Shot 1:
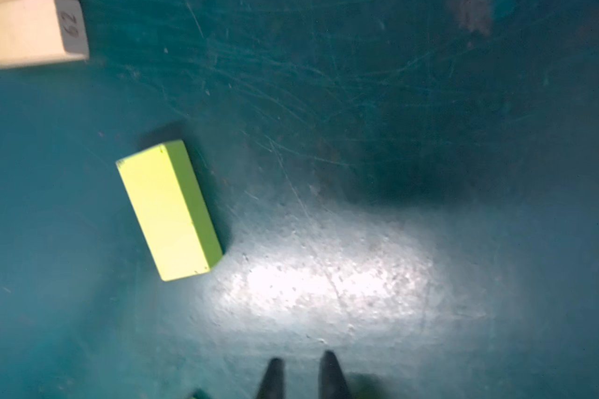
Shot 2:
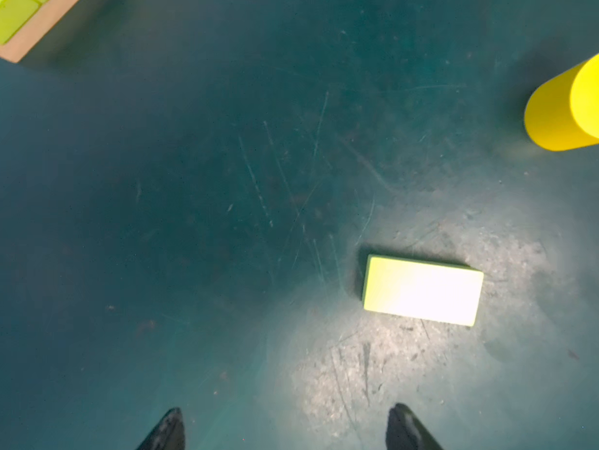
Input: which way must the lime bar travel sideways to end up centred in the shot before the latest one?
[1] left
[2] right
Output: 2
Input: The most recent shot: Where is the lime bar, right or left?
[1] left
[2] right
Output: 2
